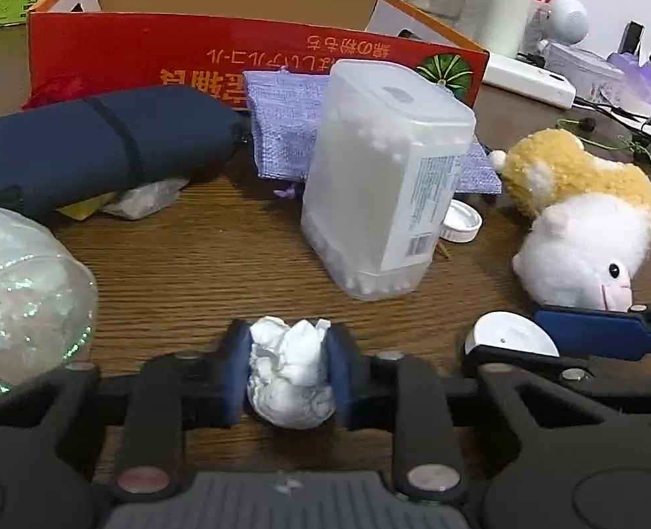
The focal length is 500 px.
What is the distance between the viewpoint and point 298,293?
8.19 inches

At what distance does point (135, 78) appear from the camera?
0.284m

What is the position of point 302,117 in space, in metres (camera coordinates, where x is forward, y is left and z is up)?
(0.259, 0.012, 0.079)

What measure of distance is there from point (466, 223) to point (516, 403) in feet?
0.624

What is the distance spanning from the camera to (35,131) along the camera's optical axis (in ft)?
0.606

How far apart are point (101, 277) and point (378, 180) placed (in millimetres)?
117

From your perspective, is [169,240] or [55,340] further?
[169,240]

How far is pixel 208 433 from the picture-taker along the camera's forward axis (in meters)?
0.149

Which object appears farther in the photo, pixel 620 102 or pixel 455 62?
pixel 620 102

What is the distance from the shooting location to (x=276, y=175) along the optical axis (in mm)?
234

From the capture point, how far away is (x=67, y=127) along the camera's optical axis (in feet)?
0.630

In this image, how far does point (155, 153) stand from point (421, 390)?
0.541 feet

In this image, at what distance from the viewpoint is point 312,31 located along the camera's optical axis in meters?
0.293

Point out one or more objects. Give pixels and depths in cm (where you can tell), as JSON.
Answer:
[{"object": "crumpled white tissue", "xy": [290, 381], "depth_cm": 15.0}, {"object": "red cardboard box", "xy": [255, 60], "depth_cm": 29.8}, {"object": "clear cotton-swab box", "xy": [384, 180]}]

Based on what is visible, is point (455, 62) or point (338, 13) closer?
point (455, 62)

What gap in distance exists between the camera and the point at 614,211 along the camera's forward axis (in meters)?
0.217

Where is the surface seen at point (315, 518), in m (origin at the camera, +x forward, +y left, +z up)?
(0.056, 0.001, -0.032)
